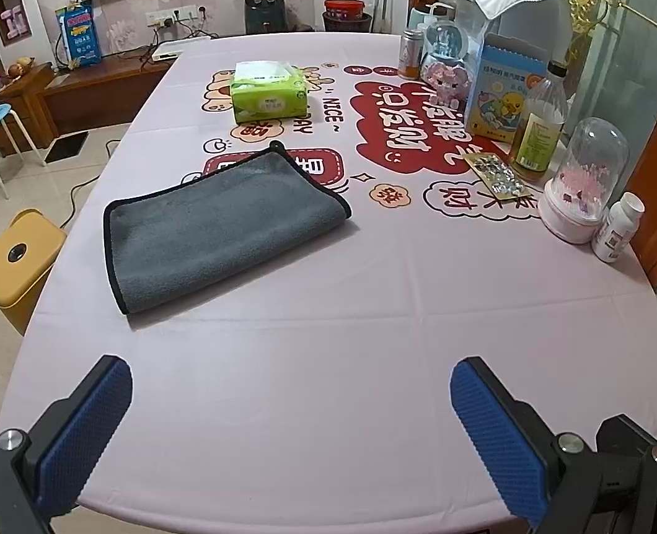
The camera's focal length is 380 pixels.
**Question:** How far off is the desk at (352, 359) from whoever took this picture?
[A] 37.3 cm [B] 20.3 cm
**Answer:** [A]

**Question:** which is deeper the spot at (293, 52) or the spot at (292, 148)
[A] the spot at (293, 52) [B] the spot at (292, 148)
**Answer:** [A]

**Question:** What's the depth of the spot at (262, 57) in this frame?
[A] 84.6 cm [B] 130.4 cm
**Answer:** [A]

